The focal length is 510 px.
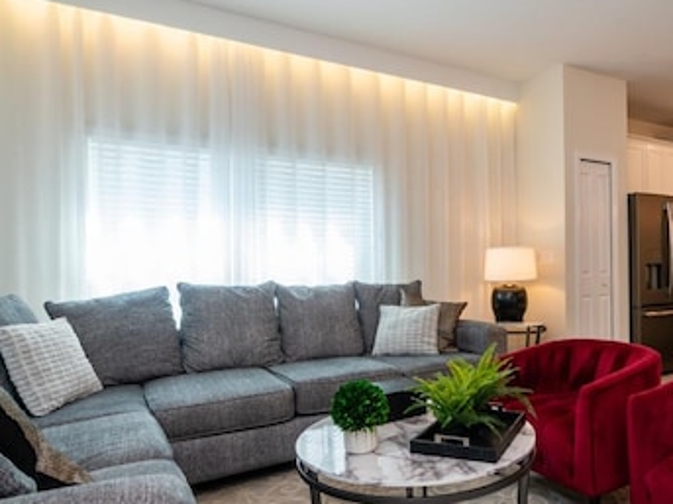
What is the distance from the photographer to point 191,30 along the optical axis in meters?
3.56

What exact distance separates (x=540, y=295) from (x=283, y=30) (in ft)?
9.58

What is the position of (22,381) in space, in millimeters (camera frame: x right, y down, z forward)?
(-1271, 550, 2450)

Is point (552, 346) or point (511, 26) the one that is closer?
point (552, 346)

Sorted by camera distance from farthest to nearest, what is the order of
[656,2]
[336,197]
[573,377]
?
[336,197] > [656,2] > [573,377]

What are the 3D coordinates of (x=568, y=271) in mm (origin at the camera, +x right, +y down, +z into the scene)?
(1972, 166, 4010)

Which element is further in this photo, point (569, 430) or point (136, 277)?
point (136, 277)

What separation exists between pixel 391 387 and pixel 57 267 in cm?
204

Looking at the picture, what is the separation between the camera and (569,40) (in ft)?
11.7

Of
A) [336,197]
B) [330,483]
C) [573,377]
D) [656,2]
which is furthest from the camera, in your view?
[336,197]

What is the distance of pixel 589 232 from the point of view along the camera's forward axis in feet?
13.8

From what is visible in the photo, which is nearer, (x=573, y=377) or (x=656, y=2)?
(x=573, y=377)

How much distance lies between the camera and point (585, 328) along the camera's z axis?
413 centimetres

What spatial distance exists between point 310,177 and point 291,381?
5.38ft

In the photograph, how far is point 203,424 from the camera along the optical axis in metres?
2.54

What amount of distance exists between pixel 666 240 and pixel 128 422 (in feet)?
15.2

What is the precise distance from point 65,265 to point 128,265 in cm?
31

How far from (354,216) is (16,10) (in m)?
2.29

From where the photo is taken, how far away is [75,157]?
3.36 metres

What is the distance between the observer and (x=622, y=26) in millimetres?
3297

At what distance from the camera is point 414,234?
13.6 ft

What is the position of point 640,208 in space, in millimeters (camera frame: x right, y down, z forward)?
(2858, -408, 4320)

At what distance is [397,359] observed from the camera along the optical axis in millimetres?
3188
